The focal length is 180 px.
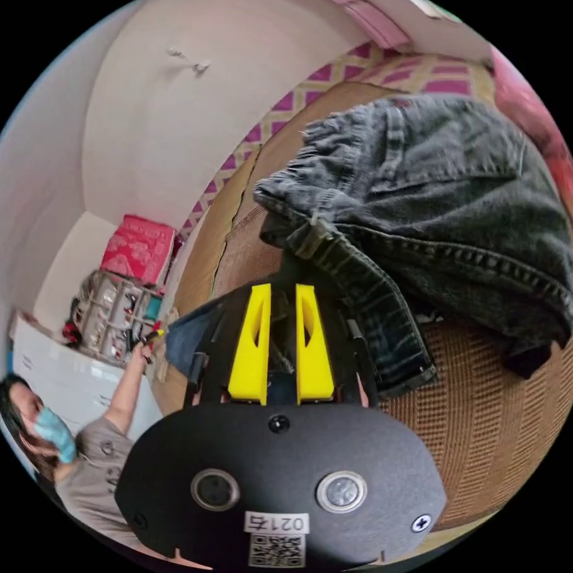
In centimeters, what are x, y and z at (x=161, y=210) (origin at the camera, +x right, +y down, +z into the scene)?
(-213.2, -128.5, 244.8)

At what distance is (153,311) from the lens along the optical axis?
108.21 inches

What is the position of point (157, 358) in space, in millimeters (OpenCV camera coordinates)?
(-944, 532, 1053)

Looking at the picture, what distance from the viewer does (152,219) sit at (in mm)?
2584

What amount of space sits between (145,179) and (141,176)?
0.082 metres

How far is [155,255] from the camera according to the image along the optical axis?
2.609m

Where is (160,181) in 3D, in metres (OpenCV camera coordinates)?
(-1.828, -1.526, 1.948)

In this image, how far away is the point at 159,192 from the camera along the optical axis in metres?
2.122

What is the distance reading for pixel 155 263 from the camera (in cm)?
259.4

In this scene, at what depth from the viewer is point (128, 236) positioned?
7.770 ft

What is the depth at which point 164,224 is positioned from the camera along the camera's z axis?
2.752 m

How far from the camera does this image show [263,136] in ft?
4.776

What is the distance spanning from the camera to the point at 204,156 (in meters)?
1.720
